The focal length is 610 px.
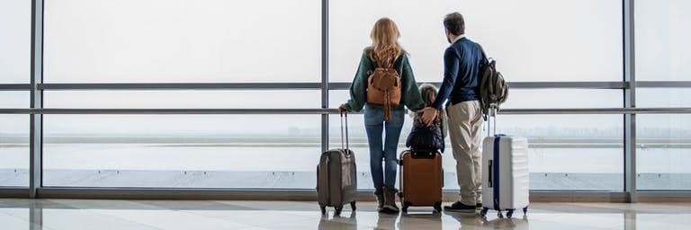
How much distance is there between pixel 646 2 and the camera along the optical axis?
16.7 ft

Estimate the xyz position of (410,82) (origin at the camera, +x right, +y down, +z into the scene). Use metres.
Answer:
(0.45, -0.23, 4.27)

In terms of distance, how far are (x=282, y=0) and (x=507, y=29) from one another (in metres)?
2.00

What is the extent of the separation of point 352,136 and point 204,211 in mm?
1728

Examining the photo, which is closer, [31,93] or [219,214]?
[219,214]

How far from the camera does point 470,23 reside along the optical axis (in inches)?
211

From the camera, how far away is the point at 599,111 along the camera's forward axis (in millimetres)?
4820

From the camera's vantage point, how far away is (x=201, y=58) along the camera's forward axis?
5.51 m

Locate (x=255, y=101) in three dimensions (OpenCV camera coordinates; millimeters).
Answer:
(-773, -113, 5285)

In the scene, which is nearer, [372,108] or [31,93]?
[372,108]

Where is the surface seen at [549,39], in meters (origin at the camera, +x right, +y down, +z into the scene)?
(1.79, -0.67, 5.36)

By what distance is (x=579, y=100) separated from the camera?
5.21 meters

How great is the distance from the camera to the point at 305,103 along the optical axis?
206 inches

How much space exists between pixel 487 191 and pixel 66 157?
4046 mm

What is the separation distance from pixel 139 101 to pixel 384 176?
93.0 inches

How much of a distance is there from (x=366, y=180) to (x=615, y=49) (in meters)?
2.52

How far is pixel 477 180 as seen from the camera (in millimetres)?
4422

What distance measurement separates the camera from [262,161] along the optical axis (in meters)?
6.08

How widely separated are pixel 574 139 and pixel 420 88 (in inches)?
105

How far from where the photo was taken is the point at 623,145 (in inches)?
202

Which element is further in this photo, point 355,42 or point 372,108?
point 355,42
